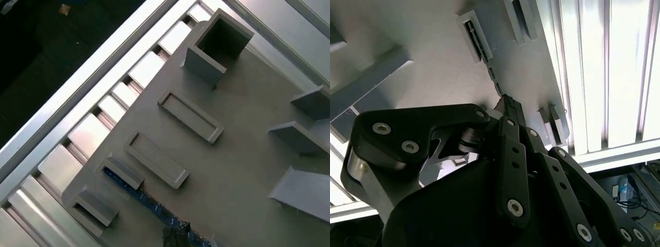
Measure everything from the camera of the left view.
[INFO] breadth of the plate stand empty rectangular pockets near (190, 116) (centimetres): 2
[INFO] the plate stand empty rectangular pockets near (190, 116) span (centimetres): 6
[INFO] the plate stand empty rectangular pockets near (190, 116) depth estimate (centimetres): 20
